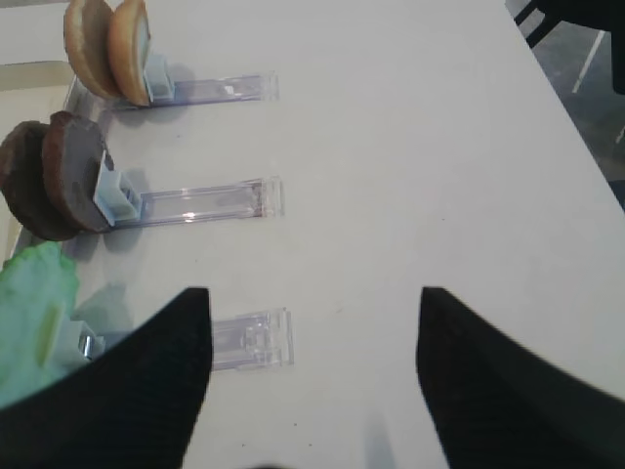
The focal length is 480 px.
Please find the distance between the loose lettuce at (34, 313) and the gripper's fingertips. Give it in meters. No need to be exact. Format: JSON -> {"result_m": 0.23}
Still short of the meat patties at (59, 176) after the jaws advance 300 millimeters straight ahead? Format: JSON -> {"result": false}
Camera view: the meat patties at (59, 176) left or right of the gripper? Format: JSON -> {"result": "left"}
